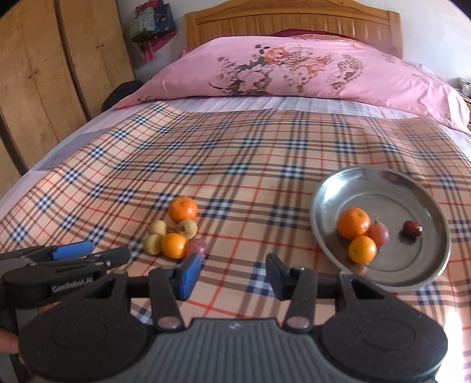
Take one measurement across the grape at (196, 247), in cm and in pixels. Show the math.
Real size ≈ 2.7 cm
Edge pixels: (186, 245), (207, 251)
Apparent size = √((207 − 186)² + (251 − 245)²) = 22 px
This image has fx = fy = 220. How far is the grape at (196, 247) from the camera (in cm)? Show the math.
Distance = focal length × real size ÷ apparent size = 220 × 2.7 ÷ 22 = 27.0 cm
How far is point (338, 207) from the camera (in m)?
0.289
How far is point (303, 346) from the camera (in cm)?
4.6
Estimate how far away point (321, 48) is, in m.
0.678
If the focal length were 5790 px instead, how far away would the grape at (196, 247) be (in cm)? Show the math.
Distance = focal length × real size ÷ apparent size = 5790 × 2.7 ÷ 22 = 710.6 cm
